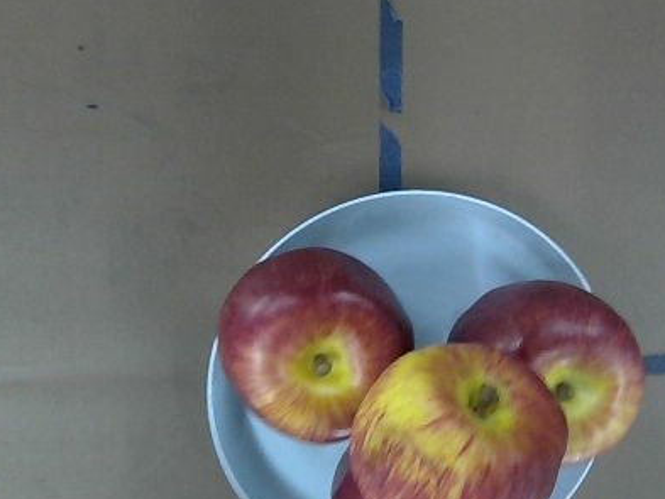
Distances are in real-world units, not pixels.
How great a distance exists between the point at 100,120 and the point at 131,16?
0.045 metres

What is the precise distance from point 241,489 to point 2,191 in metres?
0.164

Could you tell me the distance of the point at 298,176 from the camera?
1.133ft

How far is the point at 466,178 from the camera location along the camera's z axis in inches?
13.74

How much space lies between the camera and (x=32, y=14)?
1.081 feet

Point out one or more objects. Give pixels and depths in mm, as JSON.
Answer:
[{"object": "plate", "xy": [445, 235], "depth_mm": 346}]

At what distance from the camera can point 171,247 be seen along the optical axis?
34.8 centimetres

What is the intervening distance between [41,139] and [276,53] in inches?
4.14

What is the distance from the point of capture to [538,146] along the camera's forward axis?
1.144 ft

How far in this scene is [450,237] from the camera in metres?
0.346

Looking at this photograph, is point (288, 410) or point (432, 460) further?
point (288, 410)

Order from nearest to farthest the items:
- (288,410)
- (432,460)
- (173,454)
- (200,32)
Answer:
(432,460), (288,410), (200,32), (173,454)

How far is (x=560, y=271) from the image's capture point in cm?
33.8

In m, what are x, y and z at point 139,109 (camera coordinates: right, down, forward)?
(-0.081, -0.059, 0.338)

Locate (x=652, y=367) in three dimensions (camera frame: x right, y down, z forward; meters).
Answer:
(0.153, 0.057, 0.369)

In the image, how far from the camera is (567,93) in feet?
1.135

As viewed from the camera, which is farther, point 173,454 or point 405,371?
point 173,454

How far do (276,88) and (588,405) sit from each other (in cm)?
18.2
